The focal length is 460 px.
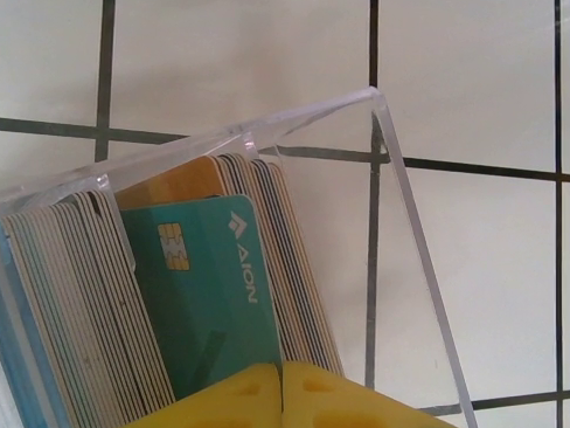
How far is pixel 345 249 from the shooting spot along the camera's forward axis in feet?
0.573

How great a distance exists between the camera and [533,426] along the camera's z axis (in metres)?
0.204

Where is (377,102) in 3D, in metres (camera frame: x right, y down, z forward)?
(0.036, -0.044, 0.182)

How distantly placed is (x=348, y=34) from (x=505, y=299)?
130mm

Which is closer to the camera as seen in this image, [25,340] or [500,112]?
[25,340]

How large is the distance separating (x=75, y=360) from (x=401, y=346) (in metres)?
0.128

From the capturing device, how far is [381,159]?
182 mm

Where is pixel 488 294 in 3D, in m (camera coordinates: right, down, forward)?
(0.087, 0.034, 0.198)

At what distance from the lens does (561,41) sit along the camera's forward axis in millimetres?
220

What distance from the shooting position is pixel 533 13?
0.214 meters

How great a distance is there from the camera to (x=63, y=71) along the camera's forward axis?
142mm

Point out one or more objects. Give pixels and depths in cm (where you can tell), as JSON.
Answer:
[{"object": "teal card", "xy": [208, 284]}, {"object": "clear plastic box", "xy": [412, 226]}, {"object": "credit cards", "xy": [74, 308], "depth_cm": 9.1}]

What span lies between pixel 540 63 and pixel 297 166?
0.132 m

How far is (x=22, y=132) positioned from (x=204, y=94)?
5.8 centimetres

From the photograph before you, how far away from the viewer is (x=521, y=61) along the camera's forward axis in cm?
21.0

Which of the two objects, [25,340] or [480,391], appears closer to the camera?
[25,340]

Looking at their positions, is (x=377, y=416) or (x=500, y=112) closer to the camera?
(x=377, y=416)

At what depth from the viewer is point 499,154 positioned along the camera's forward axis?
0.203 meters
